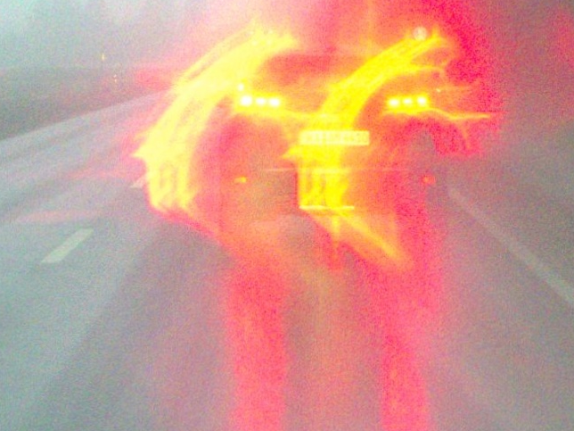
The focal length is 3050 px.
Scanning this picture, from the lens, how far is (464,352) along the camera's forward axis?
22.2m

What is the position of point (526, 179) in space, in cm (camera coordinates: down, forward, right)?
(-26, 2210, 173)

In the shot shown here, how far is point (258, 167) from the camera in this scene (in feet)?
72.6

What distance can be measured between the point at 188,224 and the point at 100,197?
676 mm

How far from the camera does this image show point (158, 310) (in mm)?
22092

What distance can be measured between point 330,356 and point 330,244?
81cm

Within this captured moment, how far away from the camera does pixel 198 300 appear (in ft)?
72.6

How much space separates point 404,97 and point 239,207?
1438 millimetres

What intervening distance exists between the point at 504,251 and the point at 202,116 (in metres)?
2.39

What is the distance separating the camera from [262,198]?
2215cm

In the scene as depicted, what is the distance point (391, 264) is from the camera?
73.1ft

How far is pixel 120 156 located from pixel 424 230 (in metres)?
2.26

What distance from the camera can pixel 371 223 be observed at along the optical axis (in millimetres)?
22441

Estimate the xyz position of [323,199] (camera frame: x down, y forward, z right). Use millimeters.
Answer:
(-117, 22088, 264)

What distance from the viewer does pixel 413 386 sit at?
22.1 m

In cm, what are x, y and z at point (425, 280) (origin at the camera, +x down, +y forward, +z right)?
(47, 2217, 101)

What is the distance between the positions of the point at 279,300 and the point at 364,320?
0.63 metres

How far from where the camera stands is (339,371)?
22160 mm
